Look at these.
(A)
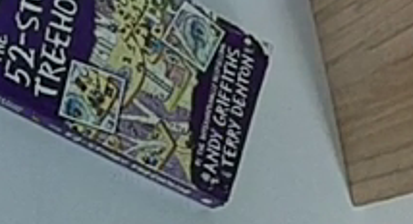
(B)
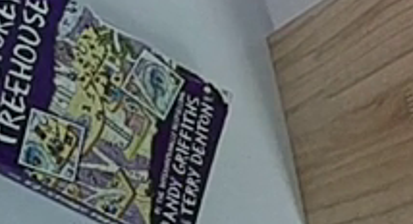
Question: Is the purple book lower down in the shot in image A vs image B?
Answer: No.

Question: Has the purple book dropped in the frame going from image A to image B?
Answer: Yes.

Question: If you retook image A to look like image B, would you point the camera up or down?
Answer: Up.

